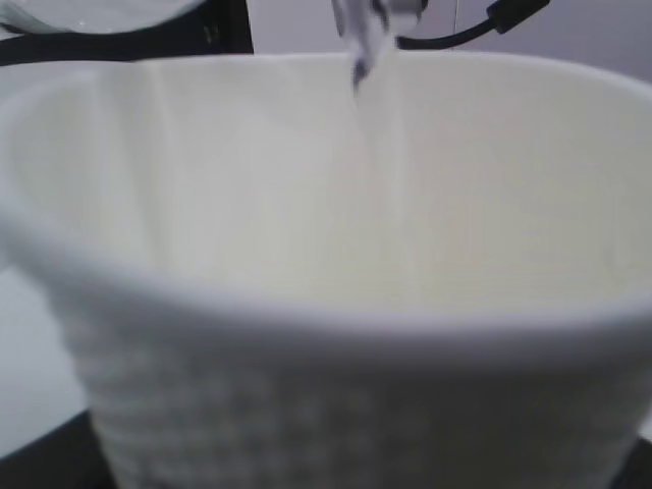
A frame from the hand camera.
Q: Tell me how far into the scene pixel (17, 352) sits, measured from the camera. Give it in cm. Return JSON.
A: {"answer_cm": 38}
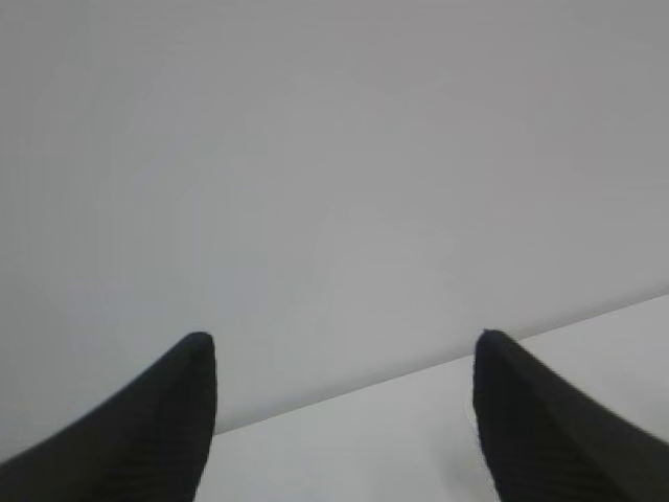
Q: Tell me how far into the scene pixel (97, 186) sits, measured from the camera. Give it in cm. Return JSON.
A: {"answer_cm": 49}
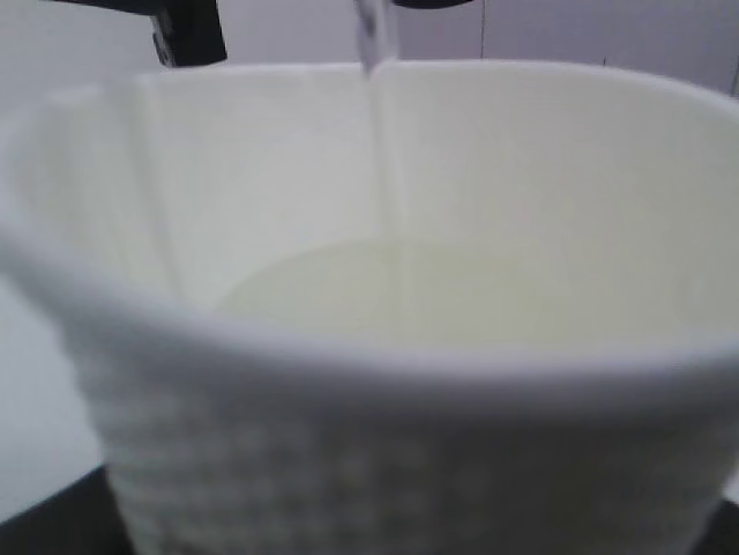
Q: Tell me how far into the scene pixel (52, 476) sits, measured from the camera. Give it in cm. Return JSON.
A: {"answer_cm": 32}
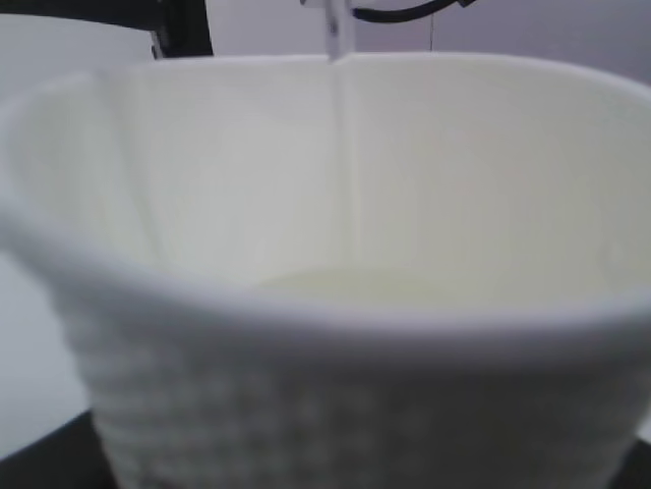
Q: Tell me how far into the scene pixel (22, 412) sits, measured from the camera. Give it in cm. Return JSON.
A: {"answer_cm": 33}
